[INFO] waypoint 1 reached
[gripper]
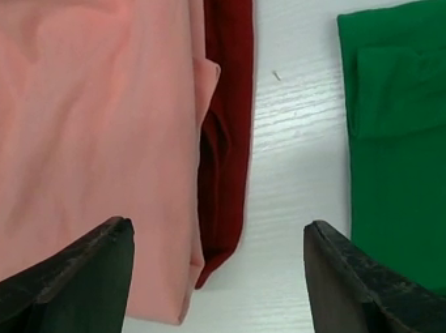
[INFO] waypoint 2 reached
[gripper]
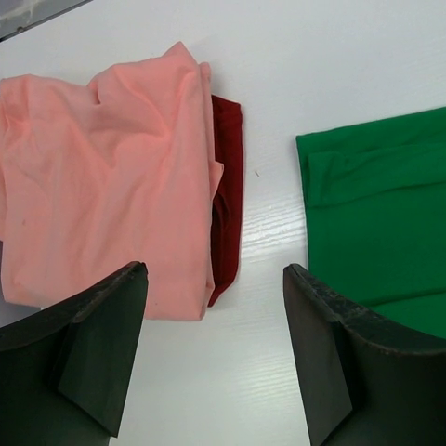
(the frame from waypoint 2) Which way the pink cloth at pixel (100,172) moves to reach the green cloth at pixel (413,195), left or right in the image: right.
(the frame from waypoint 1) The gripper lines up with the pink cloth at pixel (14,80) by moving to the left.
